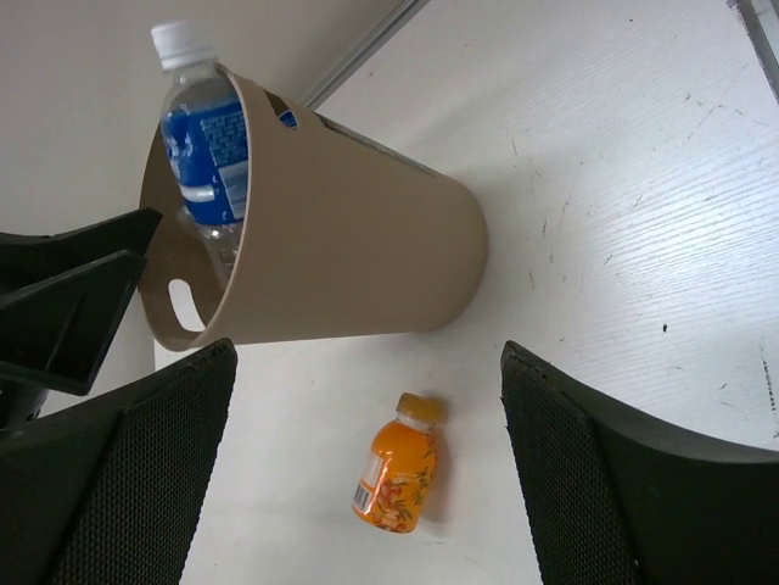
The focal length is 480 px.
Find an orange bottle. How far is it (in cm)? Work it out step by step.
Pixel: (399, 469)
Edge pixels: (380, 528), (425, 396)
Size in the image = √((425 - 380)² + (528 - 396)²) = 139 px
Real size ≈ 12.1 cm
Depth = focal length × real size / size in the image = 480 × 12.1 / 139 = 41.8 cm
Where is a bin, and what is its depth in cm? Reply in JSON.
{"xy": [353, 244], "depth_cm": 30.9}
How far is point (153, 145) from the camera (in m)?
0.37
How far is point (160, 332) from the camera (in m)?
0.34
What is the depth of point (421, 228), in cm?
36.2
